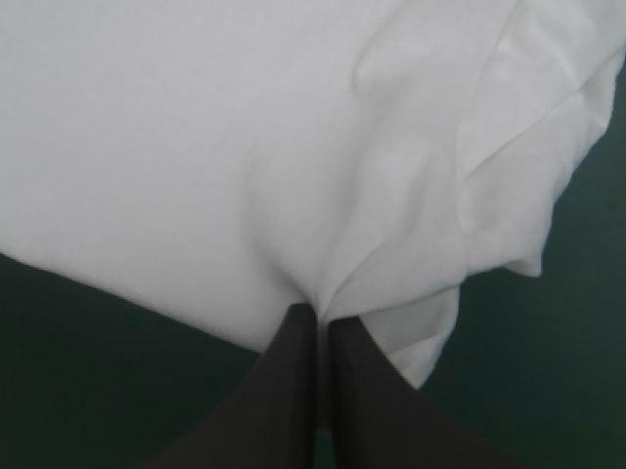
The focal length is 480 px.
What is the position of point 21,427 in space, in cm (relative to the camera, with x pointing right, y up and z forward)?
(-17.3, -12.8, 28.9)

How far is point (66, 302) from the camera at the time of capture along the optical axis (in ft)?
0.85

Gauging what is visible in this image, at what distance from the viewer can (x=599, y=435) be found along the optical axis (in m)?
0.21

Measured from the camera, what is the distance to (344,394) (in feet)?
0.27

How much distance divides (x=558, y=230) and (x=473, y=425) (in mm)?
97

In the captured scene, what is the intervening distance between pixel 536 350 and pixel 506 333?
0.01 meters

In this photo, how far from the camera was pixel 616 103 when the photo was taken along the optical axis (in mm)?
186

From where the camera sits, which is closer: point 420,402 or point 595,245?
point 420,402

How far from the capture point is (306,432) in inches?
2.67

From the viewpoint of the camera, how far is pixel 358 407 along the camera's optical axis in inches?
2.95

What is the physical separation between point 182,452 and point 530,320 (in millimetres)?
183

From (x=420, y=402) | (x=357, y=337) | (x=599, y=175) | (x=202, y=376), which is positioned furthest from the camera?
(x=202, y=376)

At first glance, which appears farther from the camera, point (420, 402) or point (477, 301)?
point (477, 301)

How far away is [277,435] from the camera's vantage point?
0.07m

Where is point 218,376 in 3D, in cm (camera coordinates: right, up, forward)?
(-4.7, -8.3, 24.3)

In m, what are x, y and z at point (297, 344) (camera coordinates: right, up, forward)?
(-0.003, -0.026, 0.096)

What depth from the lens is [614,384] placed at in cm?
20.2

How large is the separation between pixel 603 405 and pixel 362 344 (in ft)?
0.55

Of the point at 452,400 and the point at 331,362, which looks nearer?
the point at 331,362

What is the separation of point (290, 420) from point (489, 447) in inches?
1.09

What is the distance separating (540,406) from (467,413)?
0.03 metres

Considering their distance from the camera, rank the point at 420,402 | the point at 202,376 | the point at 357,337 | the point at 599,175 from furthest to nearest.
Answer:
the point at 202,376, the point at 599,175, the point at 357,337, the point at 420,402

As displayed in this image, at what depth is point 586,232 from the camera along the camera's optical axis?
196mm
